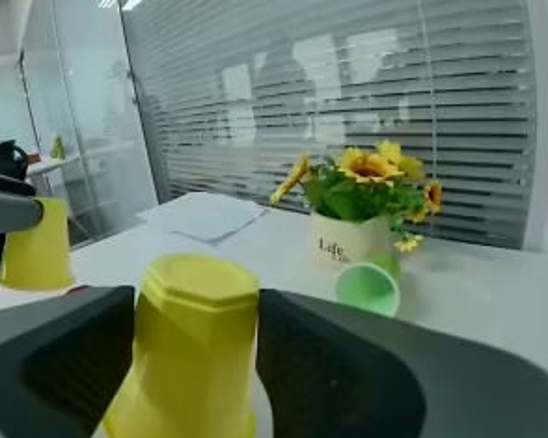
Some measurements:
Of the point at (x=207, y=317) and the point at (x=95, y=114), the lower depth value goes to the point at (x=207, y=317).
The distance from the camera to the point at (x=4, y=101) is 2660 millimetres.
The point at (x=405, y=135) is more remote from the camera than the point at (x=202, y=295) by 359 millimetres.
